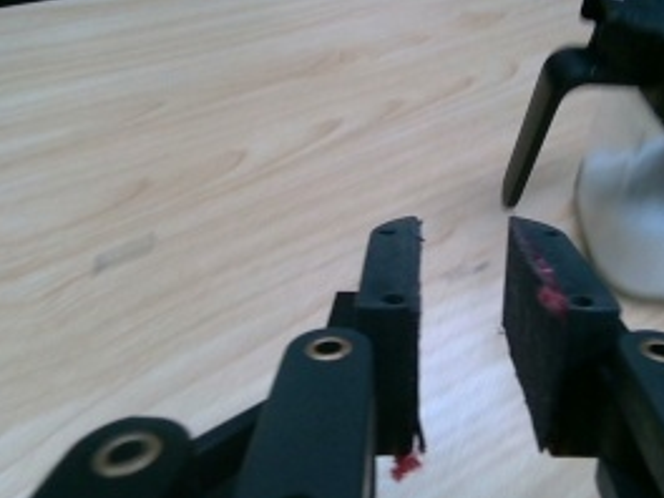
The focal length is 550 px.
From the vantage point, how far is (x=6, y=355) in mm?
185

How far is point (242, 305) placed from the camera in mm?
191

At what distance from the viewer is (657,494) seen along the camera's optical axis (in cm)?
5.9

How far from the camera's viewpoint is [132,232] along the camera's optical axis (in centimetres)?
22.2

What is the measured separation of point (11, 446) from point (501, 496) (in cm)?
13.3

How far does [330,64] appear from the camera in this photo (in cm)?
31.5

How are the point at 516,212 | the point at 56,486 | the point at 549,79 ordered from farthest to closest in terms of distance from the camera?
the point at 516,212
the point at 549,79
the point at 56,486

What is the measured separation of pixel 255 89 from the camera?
11.70 inches

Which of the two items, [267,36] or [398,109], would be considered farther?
[267,36]

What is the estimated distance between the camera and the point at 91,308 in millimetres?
196

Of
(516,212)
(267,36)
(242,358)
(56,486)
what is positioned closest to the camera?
(56,486)

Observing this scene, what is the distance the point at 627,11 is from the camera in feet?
0.46

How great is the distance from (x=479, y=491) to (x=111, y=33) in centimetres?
33.6

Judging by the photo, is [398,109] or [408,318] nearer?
[408,318]

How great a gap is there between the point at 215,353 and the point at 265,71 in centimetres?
18.7

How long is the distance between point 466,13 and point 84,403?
32.4 centimetres

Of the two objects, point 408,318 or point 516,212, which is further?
point 516,212

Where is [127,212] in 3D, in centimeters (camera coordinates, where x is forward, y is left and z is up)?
(23.0, 8.0, 1.5)

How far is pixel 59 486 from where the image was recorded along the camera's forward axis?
0.192ft

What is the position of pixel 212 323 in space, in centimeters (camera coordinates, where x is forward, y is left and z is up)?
(18.7, 3.8, -2.4)

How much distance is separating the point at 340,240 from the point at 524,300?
127mm

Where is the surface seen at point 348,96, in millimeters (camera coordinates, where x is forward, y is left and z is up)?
(288, -9, 80)

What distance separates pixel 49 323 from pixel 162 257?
0.04 metres
